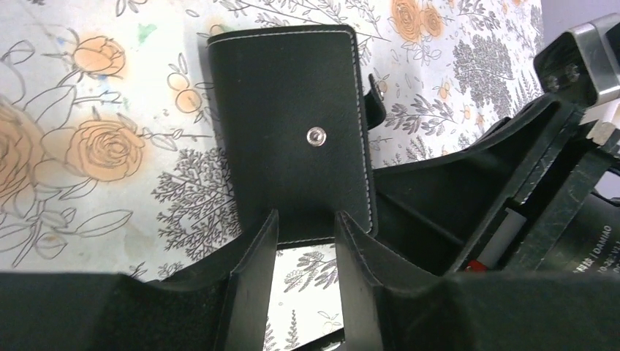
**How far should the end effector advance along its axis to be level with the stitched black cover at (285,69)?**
0.053 m

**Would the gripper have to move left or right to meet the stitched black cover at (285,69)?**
left

